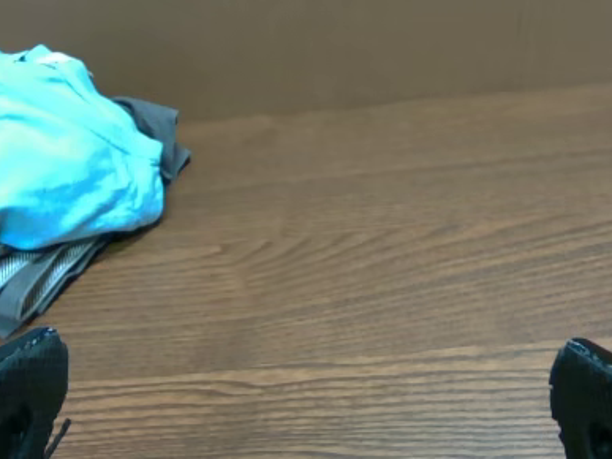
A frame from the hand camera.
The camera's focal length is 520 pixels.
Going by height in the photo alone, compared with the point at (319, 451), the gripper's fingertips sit higher.
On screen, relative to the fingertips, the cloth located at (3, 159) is higher.
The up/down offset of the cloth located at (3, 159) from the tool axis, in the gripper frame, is 68 mm down.
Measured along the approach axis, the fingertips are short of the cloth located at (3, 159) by 241 mm.
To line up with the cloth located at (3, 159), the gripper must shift left.
